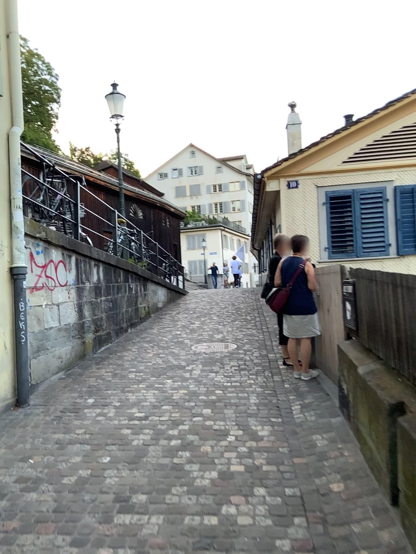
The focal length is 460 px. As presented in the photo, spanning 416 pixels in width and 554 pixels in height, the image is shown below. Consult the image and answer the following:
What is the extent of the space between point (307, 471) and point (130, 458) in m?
1.22

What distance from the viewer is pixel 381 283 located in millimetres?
2877

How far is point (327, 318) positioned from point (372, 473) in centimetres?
191

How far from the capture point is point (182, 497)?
2.72 m

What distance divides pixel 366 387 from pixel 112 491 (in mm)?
1677

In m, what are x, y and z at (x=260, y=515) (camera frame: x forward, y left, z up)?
(2.53, -0.29, -1.34)

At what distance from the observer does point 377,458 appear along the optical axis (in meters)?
2.64

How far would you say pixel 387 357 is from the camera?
9.45ft

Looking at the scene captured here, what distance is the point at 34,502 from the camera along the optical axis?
8.82 ft

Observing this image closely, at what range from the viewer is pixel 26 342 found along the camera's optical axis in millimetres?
4664

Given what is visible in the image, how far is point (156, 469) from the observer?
3062 millimetres

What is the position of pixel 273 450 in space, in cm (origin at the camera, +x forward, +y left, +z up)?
(330, -47, -129)

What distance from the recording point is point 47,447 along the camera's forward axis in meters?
3.44

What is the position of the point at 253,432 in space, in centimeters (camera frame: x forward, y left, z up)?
(363, -37, -128)

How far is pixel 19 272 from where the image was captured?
454 cm
